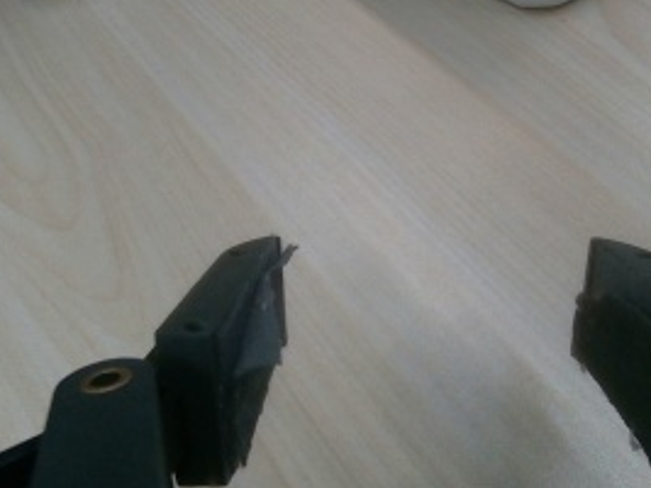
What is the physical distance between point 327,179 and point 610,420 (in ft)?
0.330

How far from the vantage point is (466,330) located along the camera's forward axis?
13.5 centimetres

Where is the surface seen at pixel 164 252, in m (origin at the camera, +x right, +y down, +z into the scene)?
(-0.046, 0.002, 0.159)

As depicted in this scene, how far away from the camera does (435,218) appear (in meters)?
0.151

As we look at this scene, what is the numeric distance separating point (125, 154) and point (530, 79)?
0.444ft

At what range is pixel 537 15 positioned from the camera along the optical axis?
0.603ft

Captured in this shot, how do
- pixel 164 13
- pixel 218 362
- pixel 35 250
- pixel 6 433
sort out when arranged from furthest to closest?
pixel 164 13
pixel 35 250
pixel 6 433
pixel 218 362

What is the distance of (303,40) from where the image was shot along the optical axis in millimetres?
193

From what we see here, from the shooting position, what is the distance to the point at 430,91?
174 mm

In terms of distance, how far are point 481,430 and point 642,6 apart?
16.3 centimetres

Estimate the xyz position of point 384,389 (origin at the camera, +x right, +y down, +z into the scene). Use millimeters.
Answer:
(15, 36, 131)

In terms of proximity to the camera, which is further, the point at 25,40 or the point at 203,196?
the point at 25,40

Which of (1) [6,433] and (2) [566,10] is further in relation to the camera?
(2) [566,10]

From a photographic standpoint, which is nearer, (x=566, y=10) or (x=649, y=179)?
(x=649, y=179)

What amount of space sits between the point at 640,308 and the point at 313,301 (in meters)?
0.087

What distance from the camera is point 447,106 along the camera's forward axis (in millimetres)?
170

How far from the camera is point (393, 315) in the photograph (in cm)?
14.0

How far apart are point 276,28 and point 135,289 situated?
0.108m

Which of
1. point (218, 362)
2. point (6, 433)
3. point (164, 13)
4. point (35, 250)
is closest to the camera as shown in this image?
point (218, 362)

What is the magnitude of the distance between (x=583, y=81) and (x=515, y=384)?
0.105 m

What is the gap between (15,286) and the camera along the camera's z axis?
161mm

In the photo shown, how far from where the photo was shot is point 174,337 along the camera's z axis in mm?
69

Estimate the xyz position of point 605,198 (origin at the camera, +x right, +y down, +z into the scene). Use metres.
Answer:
(0.082, -0.013, 0.146)
